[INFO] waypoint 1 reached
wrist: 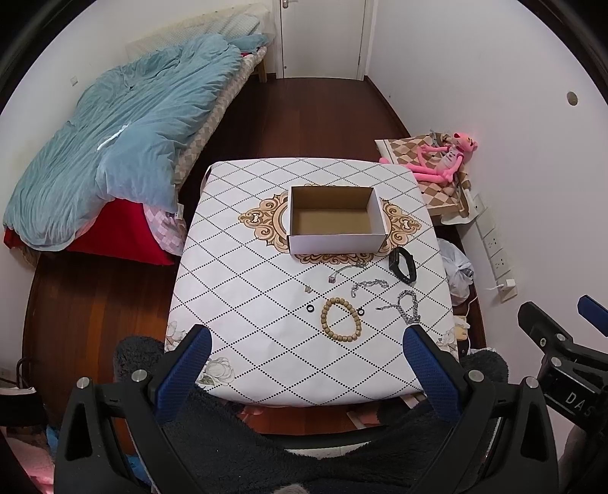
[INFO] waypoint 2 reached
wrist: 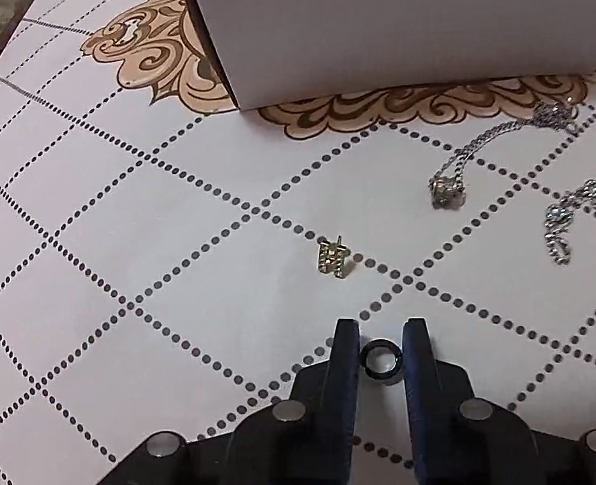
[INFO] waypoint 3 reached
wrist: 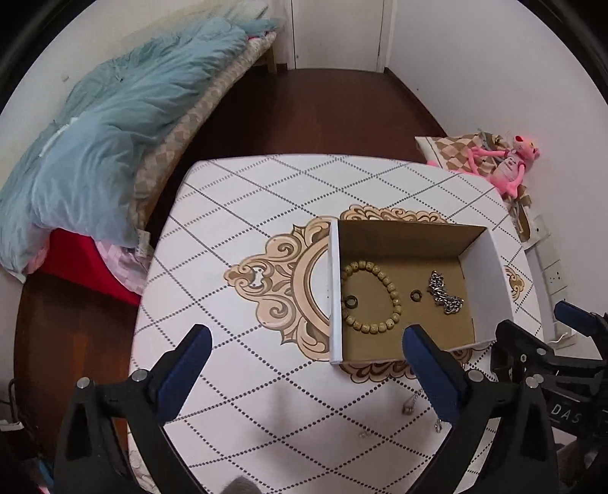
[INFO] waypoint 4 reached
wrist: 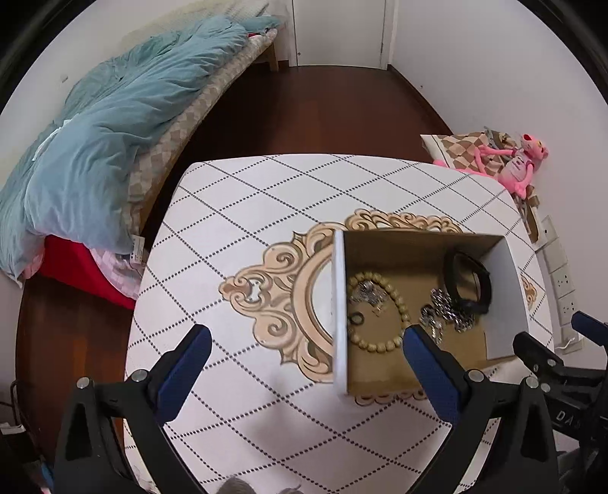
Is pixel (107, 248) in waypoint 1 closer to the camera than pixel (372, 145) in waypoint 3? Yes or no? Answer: yes
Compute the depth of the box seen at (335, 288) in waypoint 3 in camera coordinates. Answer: 17.0 cm
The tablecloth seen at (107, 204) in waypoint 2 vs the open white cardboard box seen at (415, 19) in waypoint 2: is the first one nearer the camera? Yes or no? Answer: no
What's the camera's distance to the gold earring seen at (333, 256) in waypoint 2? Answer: 14.5 cm
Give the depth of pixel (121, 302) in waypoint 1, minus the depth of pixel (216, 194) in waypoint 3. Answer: 51.1 cm
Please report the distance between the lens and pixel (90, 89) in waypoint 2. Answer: 20.6 cm
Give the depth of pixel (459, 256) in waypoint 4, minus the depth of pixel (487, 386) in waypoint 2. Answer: 7.2 cm
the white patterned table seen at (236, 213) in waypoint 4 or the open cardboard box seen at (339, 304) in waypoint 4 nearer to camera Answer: the open cardboard box
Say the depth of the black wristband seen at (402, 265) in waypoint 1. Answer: 44.7 cm
